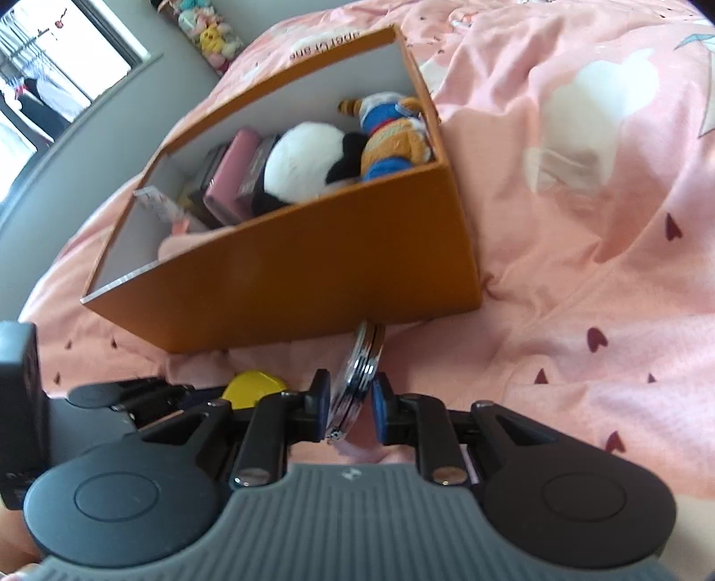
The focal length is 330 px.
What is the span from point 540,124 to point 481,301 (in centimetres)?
17.5

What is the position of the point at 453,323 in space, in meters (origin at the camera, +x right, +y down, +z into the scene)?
(0.061, 0.015, 0.197)

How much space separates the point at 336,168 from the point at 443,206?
0.472 feet

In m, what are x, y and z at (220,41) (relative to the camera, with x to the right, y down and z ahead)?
(-0.851, -1.663, 1.548)

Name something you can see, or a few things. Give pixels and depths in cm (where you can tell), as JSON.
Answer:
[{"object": "round glittery compact mirror", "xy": [360, 371]}, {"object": "orange box", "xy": [340, 268], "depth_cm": 16.5}]

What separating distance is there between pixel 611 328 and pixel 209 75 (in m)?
2.462

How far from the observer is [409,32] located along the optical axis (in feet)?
1.355

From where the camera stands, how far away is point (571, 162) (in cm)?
17.7

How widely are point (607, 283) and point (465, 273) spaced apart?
0.279 ft

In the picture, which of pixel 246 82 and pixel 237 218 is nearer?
pixel 237 218

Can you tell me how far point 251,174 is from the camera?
0.945ft

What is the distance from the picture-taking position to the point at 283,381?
0.747ft

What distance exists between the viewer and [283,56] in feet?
1.890

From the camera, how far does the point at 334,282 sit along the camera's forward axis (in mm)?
177

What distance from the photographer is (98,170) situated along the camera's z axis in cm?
119.4

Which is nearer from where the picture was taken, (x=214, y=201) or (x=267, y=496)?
(x=267, y=496)

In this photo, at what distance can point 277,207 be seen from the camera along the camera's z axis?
26.4 centimetres

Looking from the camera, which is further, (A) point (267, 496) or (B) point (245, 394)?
(B) point (245, 394)
